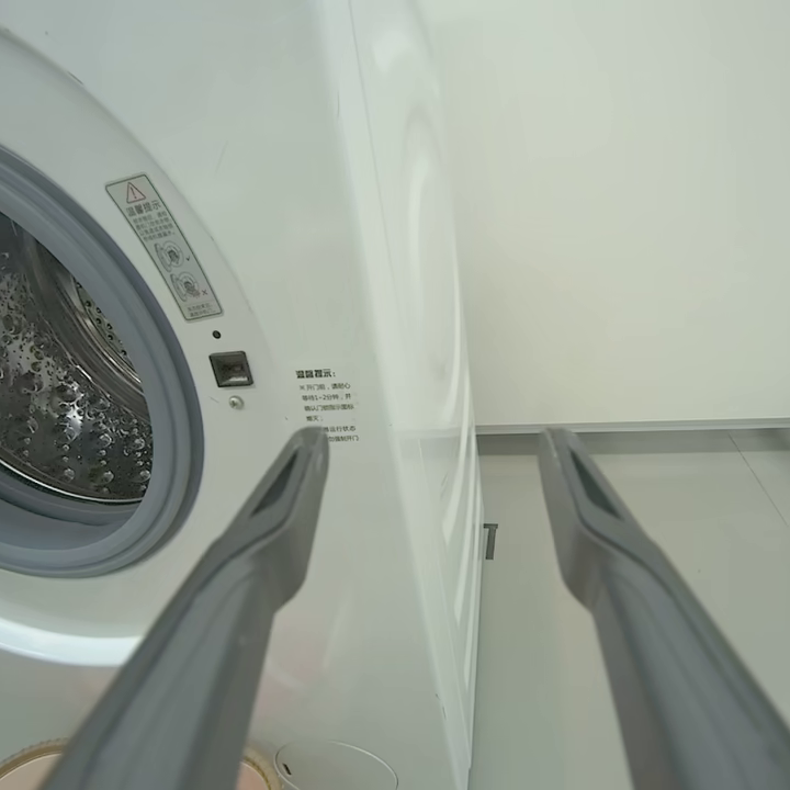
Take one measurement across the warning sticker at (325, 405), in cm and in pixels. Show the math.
Actual size ~ 2.8 cm
Endpoints: (302, 407), (356, 403)
Apparent size = sqrt((356 - 302)**2 + (407 - 403)**2) = 54 px
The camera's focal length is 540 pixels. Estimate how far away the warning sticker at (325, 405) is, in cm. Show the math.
Depth = focal length * actual size / apparent size = 540 * 2.8 / 54 = 28.0 cm
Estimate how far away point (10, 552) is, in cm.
37.5
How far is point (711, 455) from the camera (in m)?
0.87
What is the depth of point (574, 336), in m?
0.82
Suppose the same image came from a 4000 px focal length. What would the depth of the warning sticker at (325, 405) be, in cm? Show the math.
Depth = focal length * actual size / apparent size = 4000 * 2.8 / 54 = 207.4 cm
